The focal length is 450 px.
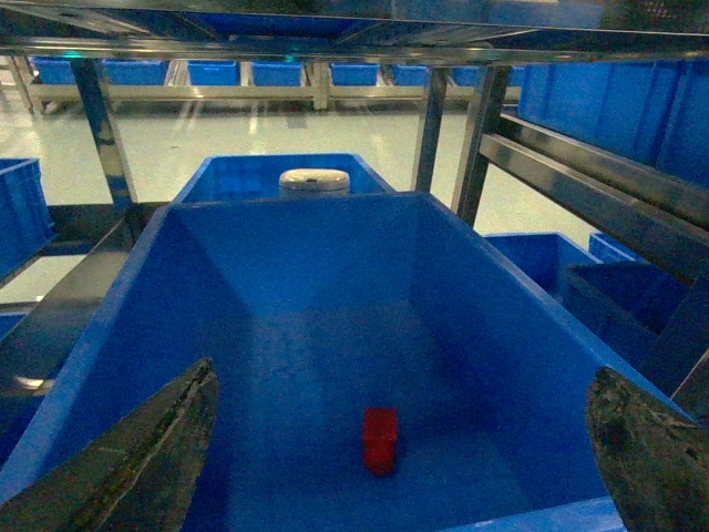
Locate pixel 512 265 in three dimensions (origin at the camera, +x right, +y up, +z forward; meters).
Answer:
(0.141, 0.010, 0.412)

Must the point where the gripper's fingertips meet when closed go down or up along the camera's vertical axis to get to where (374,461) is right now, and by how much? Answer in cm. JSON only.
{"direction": "down", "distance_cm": 14.5}

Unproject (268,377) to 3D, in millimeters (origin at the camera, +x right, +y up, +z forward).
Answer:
(-111, -121, 527)

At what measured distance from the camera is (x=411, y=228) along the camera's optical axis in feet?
2.04

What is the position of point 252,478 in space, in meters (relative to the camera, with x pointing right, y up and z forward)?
(-0.102, -0.187, 0.407)

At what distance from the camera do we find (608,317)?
739 millimetres

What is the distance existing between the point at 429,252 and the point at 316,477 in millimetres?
313

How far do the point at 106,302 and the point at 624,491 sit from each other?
1.180 feet

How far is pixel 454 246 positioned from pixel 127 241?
0.75m

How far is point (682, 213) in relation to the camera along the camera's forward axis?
512 millimetres

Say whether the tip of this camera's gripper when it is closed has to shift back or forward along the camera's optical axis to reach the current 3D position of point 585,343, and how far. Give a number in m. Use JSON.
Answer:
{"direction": "forward", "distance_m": 0.208}

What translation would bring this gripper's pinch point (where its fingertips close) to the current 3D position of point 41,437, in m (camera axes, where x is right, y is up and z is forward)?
(-0.174, -0.060, 0.125)

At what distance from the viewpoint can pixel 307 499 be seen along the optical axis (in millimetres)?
390

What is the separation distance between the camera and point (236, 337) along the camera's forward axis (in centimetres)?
59.1

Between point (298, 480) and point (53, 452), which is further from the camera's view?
point (298, 480)

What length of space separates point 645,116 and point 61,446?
837 mm

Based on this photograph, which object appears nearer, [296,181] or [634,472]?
[634,472]

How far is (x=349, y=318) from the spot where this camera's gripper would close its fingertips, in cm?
53.5

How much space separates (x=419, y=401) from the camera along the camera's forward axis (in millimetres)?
492

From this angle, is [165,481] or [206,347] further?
[206,347]

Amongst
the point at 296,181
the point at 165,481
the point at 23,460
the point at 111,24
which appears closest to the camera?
the point at 165,481

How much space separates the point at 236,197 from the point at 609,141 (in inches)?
29.77

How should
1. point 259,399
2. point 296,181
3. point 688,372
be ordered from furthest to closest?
1. point 296,181
2. point 259,399
3. point 688,372

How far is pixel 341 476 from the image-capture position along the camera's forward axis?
0.41 meters

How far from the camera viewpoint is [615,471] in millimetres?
91

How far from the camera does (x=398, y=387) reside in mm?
513
